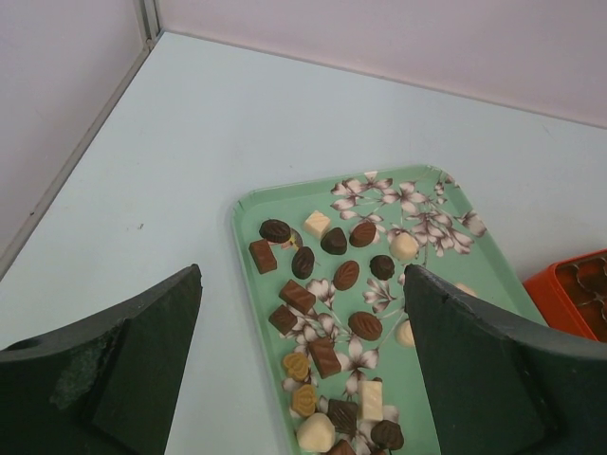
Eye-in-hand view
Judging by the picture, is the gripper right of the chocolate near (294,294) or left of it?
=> right
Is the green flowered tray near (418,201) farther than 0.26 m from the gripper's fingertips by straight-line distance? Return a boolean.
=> True
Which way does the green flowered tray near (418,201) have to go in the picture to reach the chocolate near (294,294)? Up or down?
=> down
